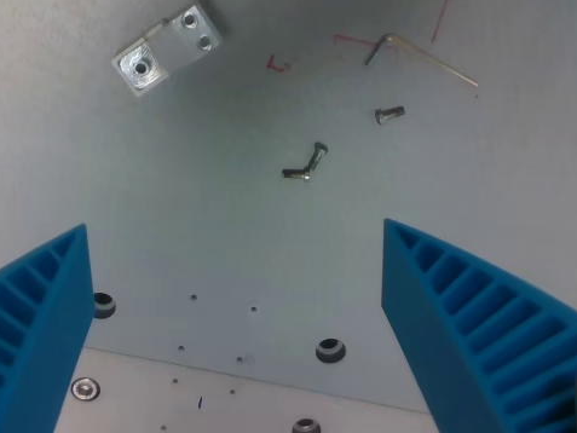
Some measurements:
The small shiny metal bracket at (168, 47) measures 2.3 centimetres across.
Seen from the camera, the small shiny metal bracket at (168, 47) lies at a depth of 34.6 centimetres.
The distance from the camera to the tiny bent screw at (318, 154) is 39.0 centimetres.
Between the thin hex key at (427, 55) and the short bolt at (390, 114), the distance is 3.5 centimetres.
